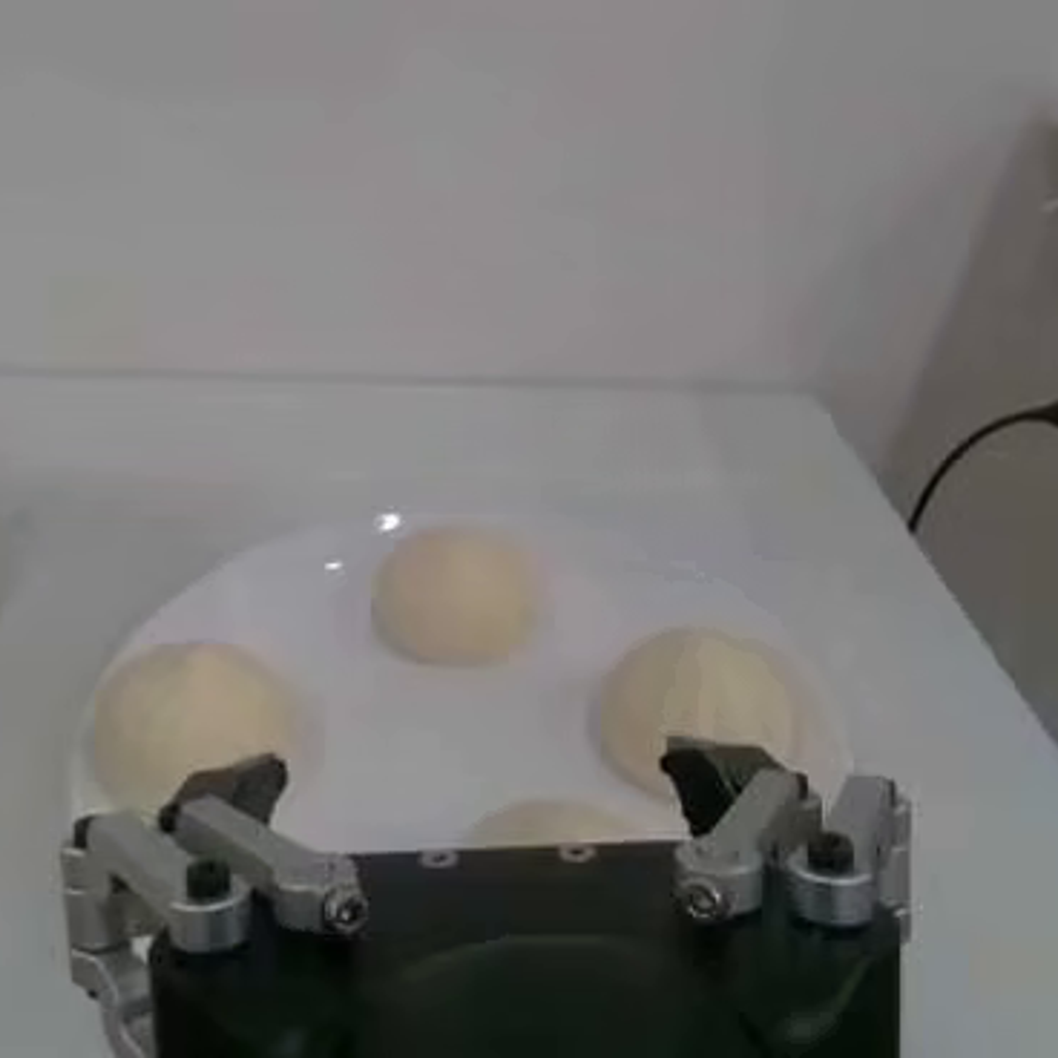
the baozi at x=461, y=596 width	9 centimetres
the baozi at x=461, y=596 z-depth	48 centimetres
